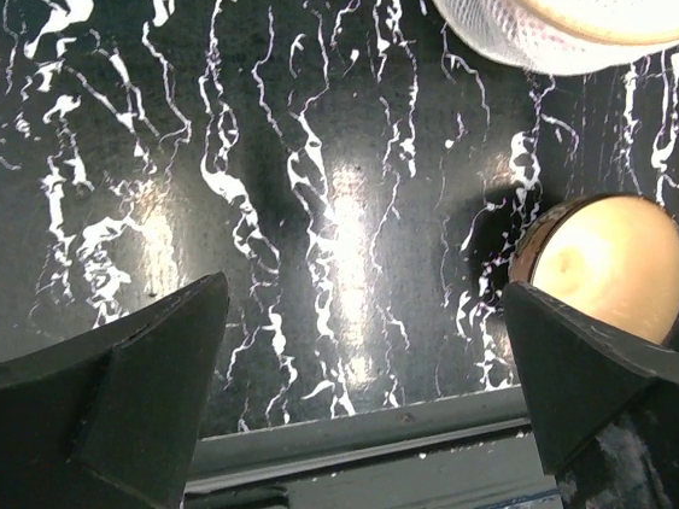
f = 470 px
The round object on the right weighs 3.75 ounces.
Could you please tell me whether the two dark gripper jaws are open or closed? The gripper jaws are open, with a wide gap between them.
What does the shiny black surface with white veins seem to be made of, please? Marble or marble-look material
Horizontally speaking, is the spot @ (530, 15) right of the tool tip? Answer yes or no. Yes
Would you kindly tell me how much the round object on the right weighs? The round object on the right weighs 3.75 ounces.
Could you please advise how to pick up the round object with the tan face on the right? Grip it gently by its sides
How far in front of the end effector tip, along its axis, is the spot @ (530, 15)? 14.4 centimetres
